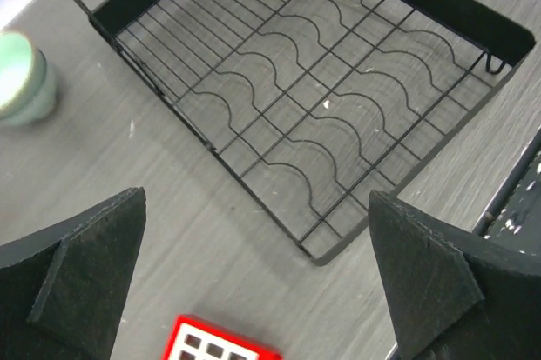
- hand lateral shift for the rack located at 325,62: 2.9in to the right
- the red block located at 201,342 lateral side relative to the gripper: left
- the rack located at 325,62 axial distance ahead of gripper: 10.7in
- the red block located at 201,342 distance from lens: 13.0in
